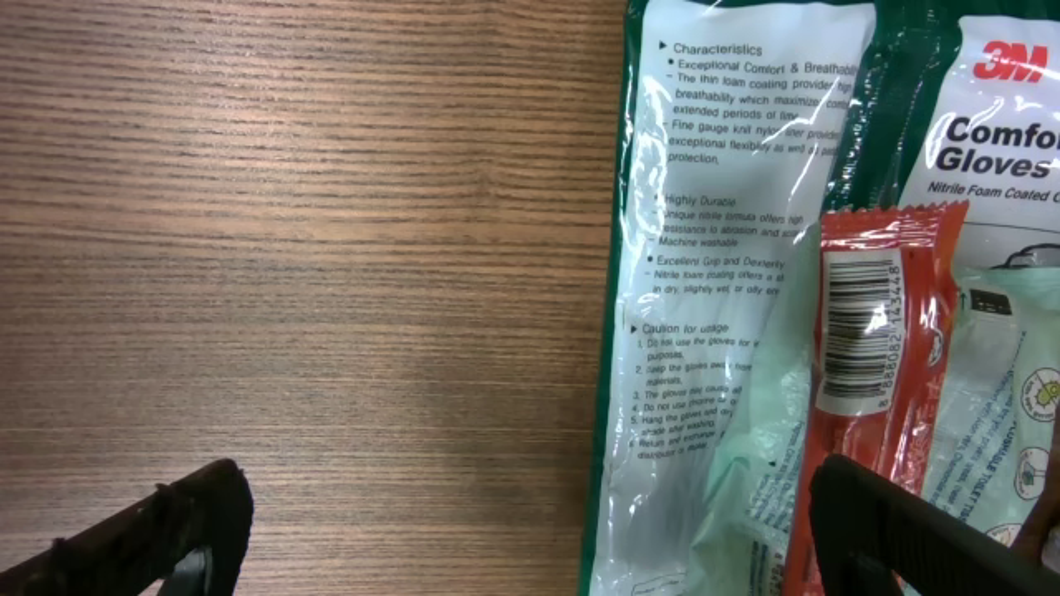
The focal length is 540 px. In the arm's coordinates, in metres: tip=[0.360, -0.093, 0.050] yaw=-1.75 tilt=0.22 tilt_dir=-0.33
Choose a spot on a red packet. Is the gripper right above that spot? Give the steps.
Red packet: pixel (888, 288)
Where the gripper would land: (520, 365)
Error right in the picture ~ 0.068 m
Error up in the picture ~ 0.035 m
Picture right, in the arm's axes = (cos(yaw), sin(yaw)) = (cos(-1.75), sin(-1.75)) = (-0.178, -0.984)
Picture up, in the arm's axes = (-sin(yaw), cos(yaw)) = (0.984, -0.178)
Move = error right * picture right + error up * picture up = 0.068 * (-0.178, -0.984) + 0.035 * (0.984, -0.178) = (0.022, -0.073) m
New position = tip + move = (0.360, -0.093) + (0.022, -0.073) = (0.382, -0.166) m
Distance to move = sqrt(0.022**2 + (-0.073)**2) = 0.076 m
Lined up (within 0.02 m)? 0.076 >= 0.02, so no
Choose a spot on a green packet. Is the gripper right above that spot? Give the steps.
Green packet: pixel (991, 439)
Where the gripper would land: (520, 365)
Error right in the picture ~ 0.109 m
Error up in the picture ~ -0.005 m
Picture right, in the arm's axes = (cos(yaw), sin(yaw)) = (cos(-1.75), sin(-1.75)) = (-0.178, -0.984)
Picture up, in the arm's axes = (-sin(yaw), cos(yaw)) = (0.984, -0.178)
Move = error right * picture right + error up * picture up = 0.109 * (-0.178, -0.984) + (-0.005) * (0.984, -0.178) = (-0.024, -0.106) m
New position = tip + move = (0.360, -0.093) + (-0.024, -0.106) = (0.336, -0.199) m
Distance to move = sqrt((-0.024)**2 + (-0.106)**2) = 0.109 m
Lined up (within 0.02 m)? 0.109 >= 0.02, so no
